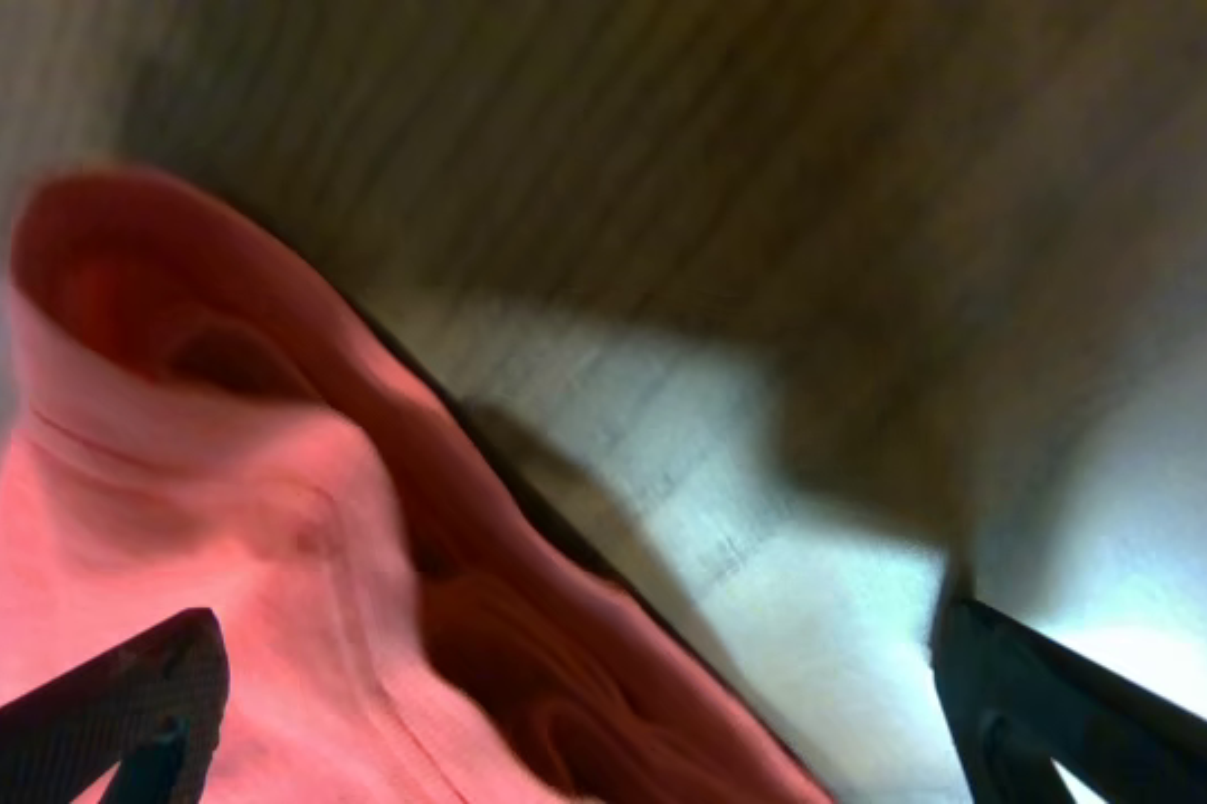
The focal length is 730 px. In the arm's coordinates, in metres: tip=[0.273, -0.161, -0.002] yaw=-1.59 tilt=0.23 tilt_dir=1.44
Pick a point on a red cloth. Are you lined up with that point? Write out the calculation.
Red cloth: at (242, 476)
Going straight down, the gripper lands at: (593, 611)
Error right in the image ≈ -0.051 m
Error up in the image ≈ 0.017 m
Image right, in the arm's axes = (cos(yaw), sin(yaw)) = (cos(-1.59), sin(-1.59)) = (-0.019, -1.000)
Image up, in the arm's axes = (-sin(yaw), cos(yaw)) = (1.000, -0.019)
Move = error right × image right + error up × image up = -0.051 × (-0.019, -1.000) + 0.017 × (1.000, -0.019) = (0.018, 0.051) m
Target = tip + move = (0.273, -0.161) + (0.018, 0.051) = (0.291, -0.110) m
Distance to move = √(0.018² + 0.051²) = 0.054 m
Lined up (within 0.02 m)? 0.054 ≥ 0.02, so no
